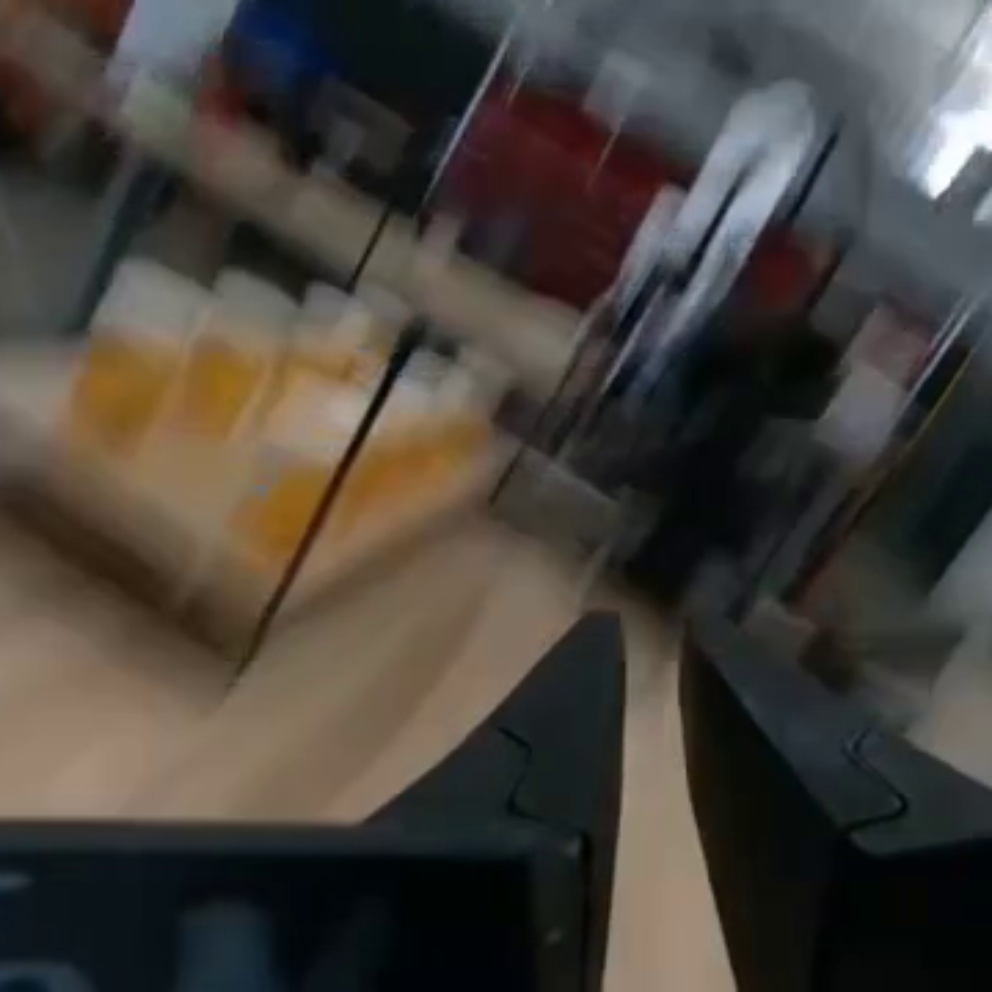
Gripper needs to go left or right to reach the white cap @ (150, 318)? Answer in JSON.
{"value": "left"}

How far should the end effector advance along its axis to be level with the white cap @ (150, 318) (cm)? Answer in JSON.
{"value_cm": 32.9}

